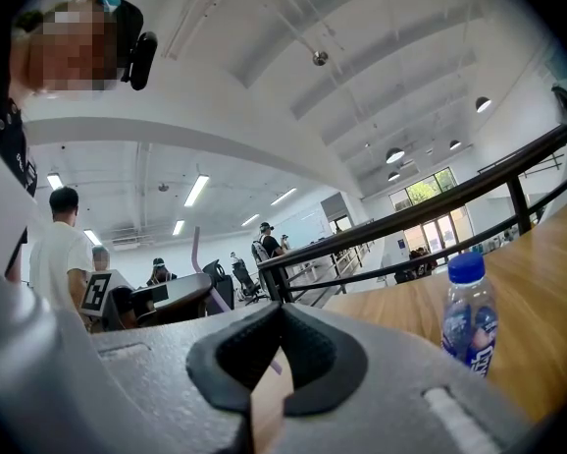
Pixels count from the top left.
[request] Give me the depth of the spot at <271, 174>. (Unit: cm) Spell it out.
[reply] Four hundred seventy-seven centimetres.
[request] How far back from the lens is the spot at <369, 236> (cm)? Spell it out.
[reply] Sixty-five centimetres.
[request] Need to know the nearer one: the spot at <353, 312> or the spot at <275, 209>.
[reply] The spot at <353, 312>.
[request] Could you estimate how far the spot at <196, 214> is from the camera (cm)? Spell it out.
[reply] Five hundred twenty-nine centimetres.
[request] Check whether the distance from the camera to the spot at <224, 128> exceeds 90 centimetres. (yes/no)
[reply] Yes.
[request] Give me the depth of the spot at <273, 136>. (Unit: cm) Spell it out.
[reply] One hundred ninety-one centimetres.
